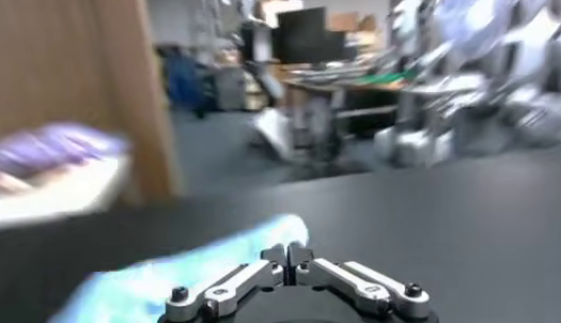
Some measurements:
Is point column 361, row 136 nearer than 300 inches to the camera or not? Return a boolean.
true
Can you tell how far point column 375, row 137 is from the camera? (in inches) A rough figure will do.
155 inches
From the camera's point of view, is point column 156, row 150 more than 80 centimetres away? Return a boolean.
true
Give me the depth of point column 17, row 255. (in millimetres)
462 millimetres
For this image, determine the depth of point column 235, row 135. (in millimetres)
4570 millimetres
